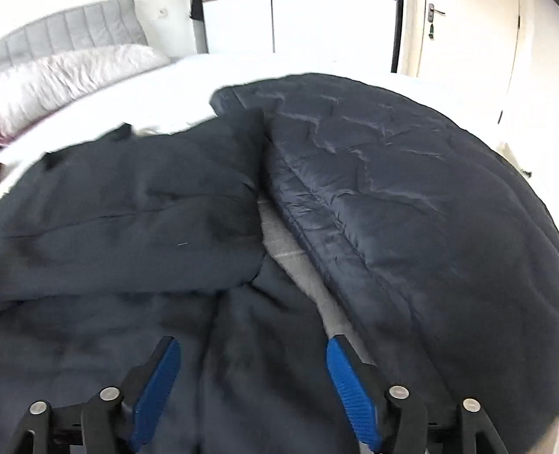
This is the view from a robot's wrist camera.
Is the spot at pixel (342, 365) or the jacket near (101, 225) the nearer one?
spot at pixel (342, 365)
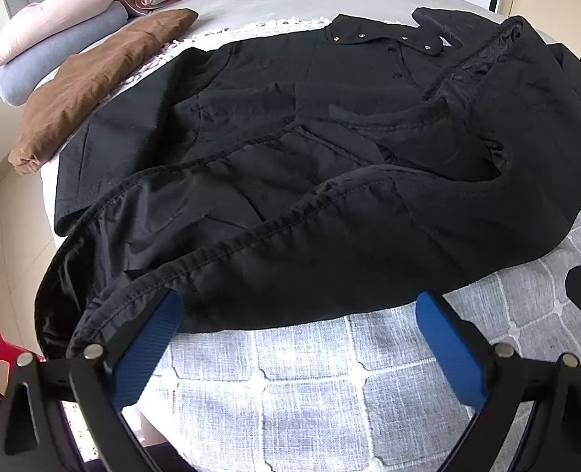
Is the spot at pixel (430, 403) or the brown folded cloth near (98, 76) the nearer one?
spot at pixel (430, 403)
